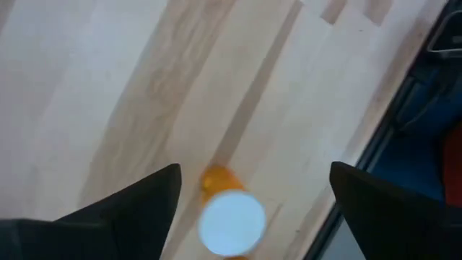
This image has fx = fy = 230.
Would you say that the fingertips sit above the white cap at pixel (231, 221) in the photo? yes
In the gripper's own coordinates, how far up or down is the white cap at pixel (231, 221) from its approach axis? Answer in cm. 5.2 centimetres down
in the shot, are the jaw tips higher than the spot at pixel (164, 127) no
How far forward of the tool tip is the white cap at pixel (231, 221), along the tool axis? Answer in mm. about 28 millimetres
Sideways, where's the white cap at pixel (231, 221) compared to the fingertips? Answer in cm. 1.1 centimetres to the left
